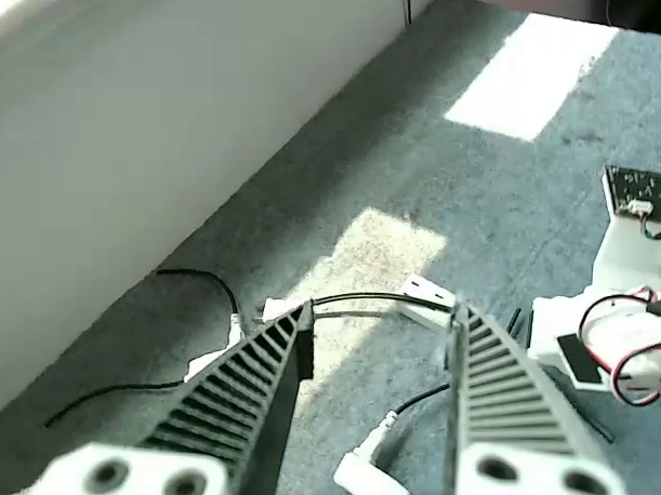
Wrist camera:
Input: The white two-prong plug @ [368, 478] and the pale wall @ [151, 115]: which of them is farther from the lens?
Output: the pale wall
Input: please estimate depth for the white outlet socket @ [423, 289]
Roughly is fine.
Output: about 39 cm
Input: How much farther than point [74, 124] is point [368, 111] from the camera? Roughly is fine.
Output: about 15 cm
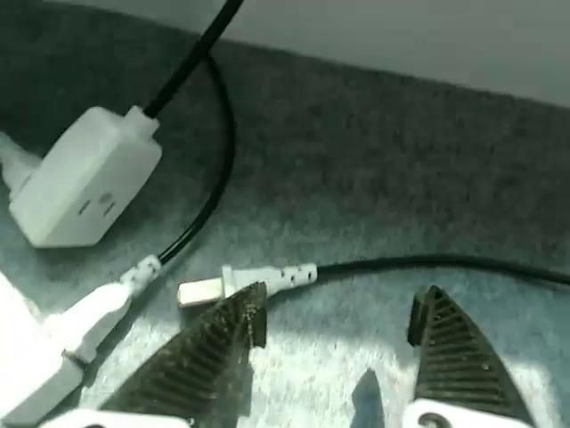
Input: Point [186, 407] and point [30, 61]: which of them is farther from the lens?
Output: point [30, 61]
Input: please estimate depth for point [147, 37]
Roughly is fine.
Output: about 20 cm
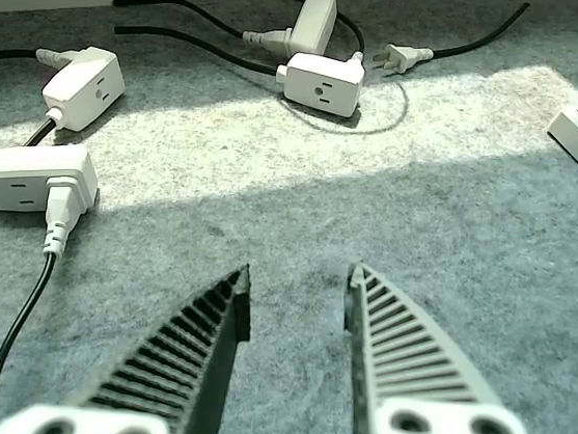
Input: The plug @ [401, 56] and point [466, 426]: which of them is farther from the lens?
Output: the plug @ [401, 56]
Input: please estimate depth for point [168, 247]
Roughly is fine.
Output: about 23 cm
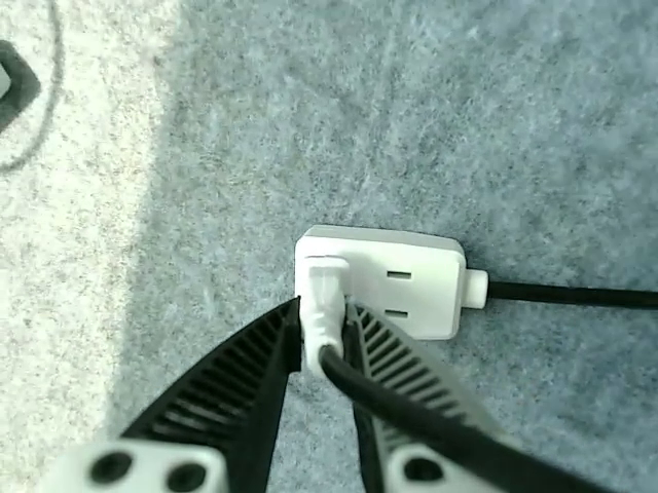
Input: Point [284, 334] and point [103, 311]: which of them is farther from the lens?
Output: point [103, 311]
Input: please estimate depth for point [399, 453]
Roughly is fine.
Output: about 8 cm
